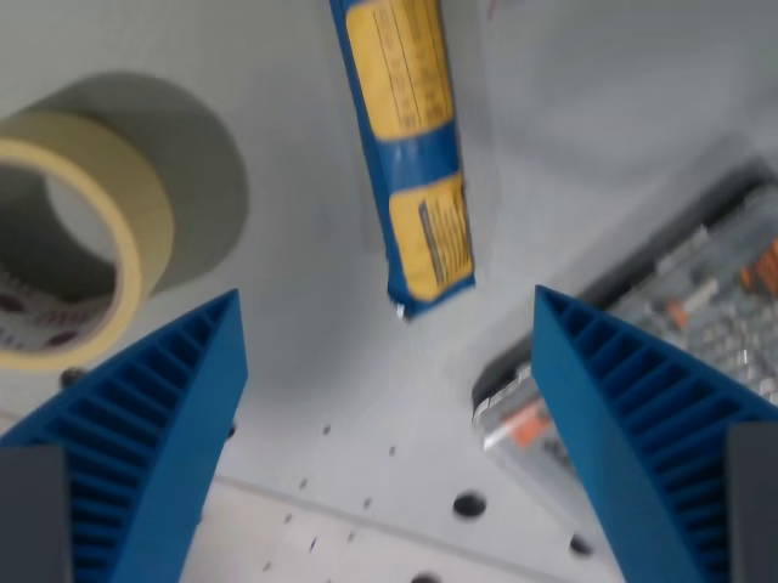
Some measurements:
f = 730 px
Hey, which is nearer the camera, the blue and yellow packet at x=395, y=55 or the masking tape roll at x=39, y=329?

the blue and yellow packet

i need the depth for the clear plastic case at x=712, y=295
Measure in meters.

0.328 meters

